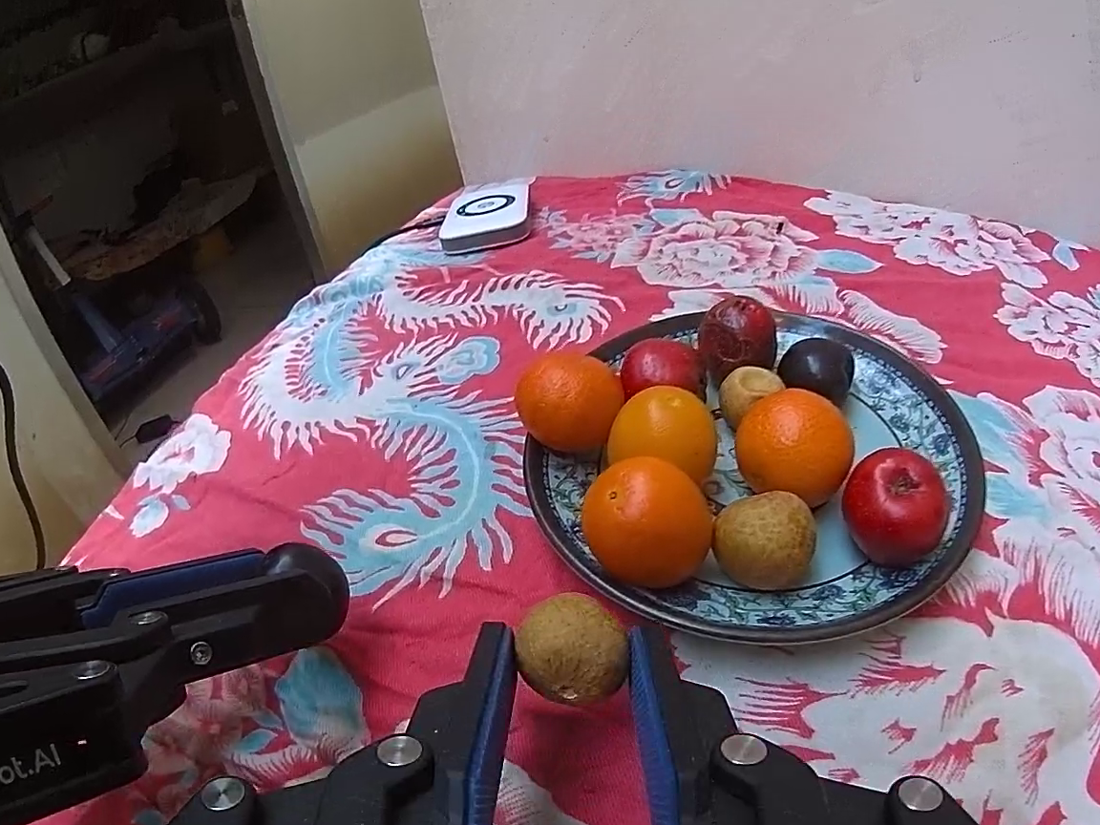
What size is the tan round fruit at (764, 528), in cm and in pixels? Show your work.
Actual span ≈ 2.4 cm
Endpoints: (764, 493), (764, 589)
Span in the image = 589 - 493 = 96 px
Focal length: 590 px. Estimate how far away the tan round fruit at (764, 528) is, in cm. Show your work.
Depth = focal length × actual span / span in the image = 590 × 2.4 / 96 = 14.8 cm
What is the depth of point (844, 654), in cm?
13.6
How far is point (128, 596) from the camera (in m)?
0.12
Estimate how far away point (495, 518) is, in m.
0.19
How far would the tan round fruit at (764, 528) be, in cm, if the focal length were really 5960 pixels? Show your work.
Depth = focal length × actual span / span in the image = 5960 × 2.4 / 96 = 149.0 cm
